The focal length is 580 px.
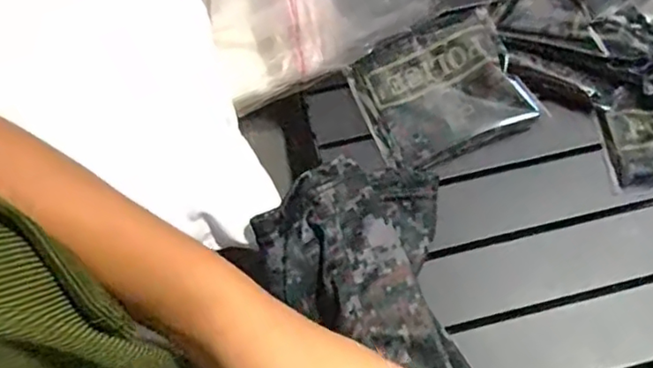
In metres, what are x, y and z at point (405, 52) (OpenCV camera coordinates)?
(0.071, -0.117, 0.512)

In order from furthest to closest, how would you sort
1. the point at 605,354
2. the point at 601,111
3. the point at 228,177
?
the point at 228,177 > the point at 601,111 > the point at 605,354

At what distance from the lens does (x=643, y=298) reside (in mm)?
414

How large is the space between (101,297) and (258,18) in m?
0.357

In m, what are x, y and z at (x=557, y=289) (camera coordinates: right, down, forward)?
(0.174, 0.080, 0.429)

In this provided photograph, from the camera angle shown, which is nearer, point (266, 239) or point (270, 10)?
point (266, 239)

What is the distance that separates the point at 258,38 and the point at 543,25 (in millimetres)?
255

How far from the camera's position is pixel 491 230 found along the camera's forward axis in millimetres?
459

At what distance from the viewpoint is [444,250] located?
451 mm

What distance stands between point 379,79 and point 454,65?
0.067 m

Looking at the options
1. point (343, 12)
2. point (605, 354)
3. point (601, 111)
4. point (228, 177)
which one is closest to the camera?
point (605, 354)

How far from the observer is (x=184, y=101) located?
64.7 cm

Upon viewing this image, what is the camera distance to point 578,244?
17.32 inches

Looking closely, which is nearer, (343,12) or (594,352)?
(594,352)

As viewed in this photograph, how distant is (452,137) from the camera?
1.575 ft

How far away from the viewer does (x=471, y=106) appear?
490mm

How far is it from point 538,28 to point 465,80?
76 mm

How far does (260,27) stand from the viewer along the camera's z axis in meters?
0.538

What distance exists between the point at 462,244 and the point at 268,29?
258 millimetres

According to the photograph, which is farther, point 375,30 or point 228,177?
point 228,177

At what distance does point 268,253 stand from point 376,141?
0.444ft

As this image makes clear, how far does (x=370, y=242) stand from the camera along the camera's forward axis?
0.441m

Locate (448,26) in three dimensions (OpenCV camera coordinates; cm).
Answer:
(10.9, -14.1, 50.7)
